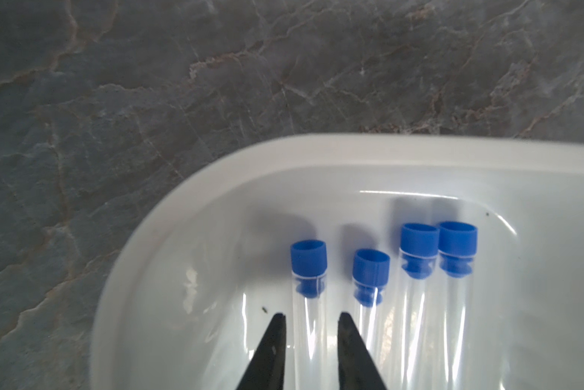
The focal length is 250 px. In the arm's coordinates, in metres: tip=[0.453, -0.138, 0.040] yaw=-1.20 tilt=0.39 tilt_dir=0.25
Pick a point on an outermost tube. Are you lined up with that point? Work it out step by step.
Outermost tube: at (311, 342)
Where the gripper would land: (306, 300)
Error right in the image ≈ 0.003 m
Error up in the image ≈ -0.020 m
Image right, in the arm's axes = (cos(yaw), sin(yaw)) = (cos(-1.20), sin(-1.20)) = (0.362, -0.932)
Image up, in the arm's axes = (-sin(yaw), cos(yaw)) = (0.932, 0.362)
Move = error right · image right + error up · image up = 0.003 · (0.362, -0.932) + (-0.020) · (0.932, 0.362) = (-0.018, -0.010) m
New position = tip + move = (0.453, -0.138) + (-0.018, -0.010) = (0.435, -0.148) m
Length of the move = √((-0.018)² + (-0.010)²) = 0.021 m
Lined up (within 0.02 m)? 0.021 ≥ 0.02, so no
